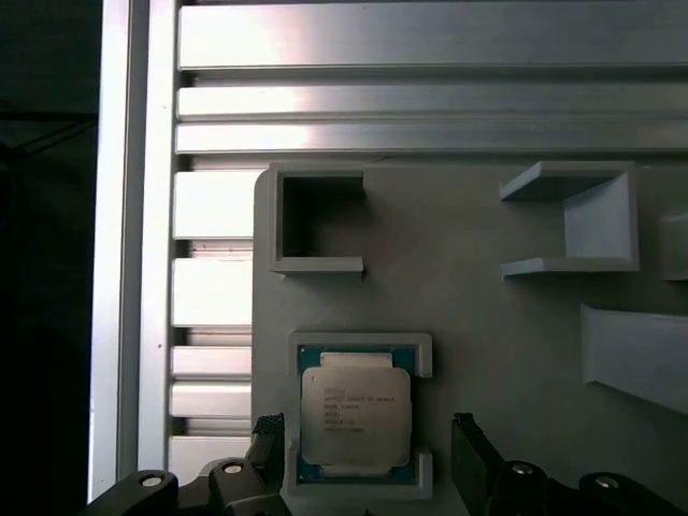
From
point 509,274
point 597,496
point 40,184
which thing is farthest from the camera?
point 40,184

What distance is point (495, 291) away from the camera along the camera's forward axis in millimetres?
182

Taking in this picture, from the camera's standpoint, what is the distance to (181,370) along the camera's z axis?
193mm

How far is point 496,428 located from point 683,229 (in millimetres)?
112

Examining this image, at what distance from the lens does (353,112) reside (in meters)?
0.20

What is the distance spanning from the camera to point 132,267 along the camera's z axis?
0.642 ft

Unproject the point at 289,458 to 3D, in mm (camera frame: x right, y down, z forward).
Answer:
(-21, 77, 168)

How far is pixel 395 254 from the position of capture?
0.606ft

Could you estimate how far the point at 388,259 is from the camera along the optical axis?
7.27 inches

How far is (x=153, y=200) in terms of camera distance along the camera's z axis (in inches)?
7.72

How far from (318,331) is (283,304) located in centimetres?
1.9

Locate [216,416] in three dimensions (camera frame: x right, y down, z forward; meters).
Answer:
(-0.056, 0.069, 0.191)

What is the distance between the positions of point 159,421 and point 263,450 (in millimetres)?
92

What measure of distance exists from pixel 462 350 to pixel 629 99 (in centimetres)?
13.9

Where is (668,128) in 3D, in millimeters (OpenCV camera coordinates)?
(149, -61, 192)

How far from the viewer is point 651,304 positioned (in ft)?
0.59

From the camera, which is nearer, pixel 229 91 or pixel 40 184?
pixel 229 91

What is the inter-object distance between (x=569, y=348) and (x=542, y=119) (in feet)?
0.34

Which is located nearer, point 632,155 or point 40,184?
point 632,155

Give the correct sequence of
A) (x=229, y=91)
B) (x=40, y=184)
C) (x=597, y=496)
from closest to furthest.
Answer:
(x=597, y=496) → (x=229, y=91) → (x=40, y=184)

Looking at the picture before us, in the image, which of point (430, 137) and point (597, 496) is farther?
point (430, 137)

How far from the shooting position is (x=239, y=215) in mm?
195

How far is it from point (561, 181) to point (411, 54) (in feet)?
0.30
